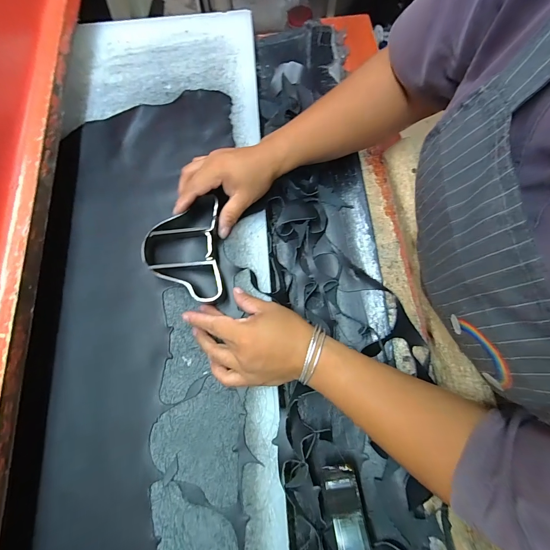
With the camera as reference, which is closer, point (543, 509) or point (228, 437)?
point (543, 509)

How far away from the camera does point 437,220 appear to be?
243 millimetres

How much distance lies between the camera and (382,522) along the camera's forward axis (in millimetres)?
313

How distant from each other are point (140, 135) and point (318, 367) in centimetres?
41.7

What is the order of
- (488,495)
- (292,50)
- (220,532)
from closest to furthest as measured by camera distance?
(488,495), (220,532), (292,50)

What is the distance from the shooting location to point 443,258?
23.8 centimetres

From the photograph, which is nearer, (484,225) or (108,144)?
(484,225)

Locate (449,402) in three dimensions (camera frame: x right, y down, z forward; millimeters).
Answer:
(162, 118, 268)

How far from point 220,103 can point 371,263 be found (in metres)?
0.34

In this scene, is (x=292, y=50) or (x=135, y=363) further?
(x=292, y=50)

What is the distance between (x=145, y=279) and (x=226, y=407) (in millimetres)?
186

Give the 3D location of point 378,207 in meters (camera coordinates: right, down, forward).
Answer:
(0.148, -0.097, 0.417)

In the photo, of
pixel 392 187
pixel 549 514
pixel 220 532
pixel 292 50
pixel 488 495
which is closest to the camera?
pixel 549 514

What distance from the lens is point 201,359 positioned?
34.4cm

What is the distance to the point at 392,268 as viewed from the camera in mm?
390

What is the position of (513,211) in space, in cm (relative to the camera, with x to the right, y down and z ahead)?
(14.4, -3.8, 17.5)

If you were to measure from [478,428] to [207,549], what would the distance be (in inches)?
11.24

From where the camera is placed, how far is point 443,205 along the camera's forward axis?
231mm

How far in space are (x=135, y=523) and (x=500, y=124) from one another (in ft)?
1.53

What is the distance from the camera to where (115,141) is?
0.44 meters

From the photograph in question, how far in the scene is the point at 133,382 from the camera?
0.34 m

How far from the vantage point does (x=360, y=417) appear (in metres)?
0.28

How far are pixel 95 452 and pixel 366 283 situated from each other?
36.9 cm
